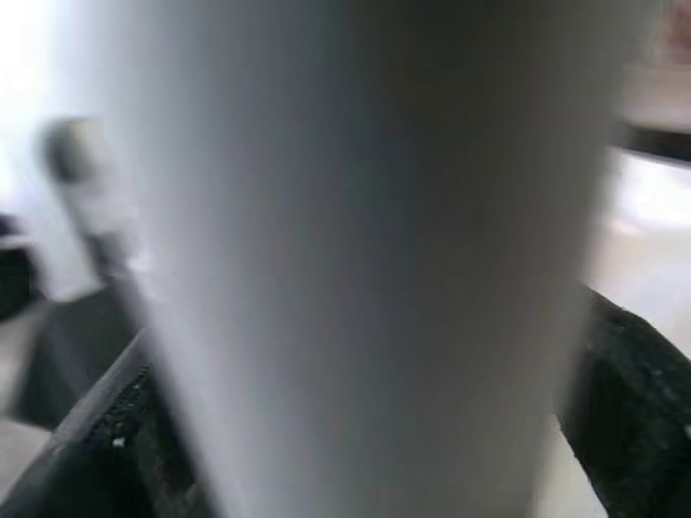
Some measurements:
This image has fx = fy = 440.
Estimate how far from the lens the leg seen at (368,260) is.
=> about 4.5 centimeters
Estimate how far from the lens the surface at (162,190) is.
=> about 5.3 centimeters
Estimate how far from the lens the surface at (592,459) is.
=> about 7.8 centimeters
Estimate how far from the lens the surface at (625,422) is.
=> about 6.2 centimeters
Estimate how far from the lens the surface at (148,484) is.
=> about 6.0 centimeters
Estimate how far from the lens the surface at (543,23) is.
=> about 3.5 centimeters
